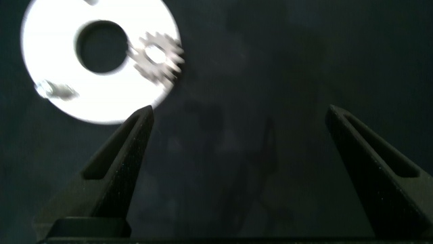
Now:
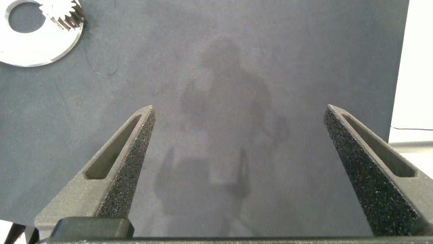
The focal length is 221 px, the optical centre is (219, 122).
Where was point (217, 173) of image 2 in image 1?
out of view
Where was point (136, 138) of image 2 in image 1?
on the gripper
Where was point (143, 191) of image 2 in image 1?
out of view
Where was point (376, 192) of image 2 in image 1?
on the gripper
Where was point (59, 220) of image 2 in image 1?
on the gripper
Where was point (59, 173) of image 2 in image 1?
out of view
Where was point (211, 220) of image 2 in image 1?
out of view
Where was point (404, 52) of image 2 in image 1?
out of view
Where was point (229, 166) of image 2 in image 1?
out of view
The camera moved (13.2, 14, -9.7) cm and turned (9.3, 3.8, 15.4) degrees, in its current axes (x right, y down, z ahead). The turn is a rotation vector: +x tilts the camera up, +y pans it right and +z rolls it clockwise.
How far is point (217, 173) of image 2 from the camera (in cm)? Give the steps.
Match in image 1: out of view, so can't triangulate
Depth ≈ 31.4 cm
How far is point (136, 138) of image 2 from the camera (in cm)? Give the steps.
Match in image 1: it moves with the camera, so can't triangulate
Depth ≈ 9.9 cm
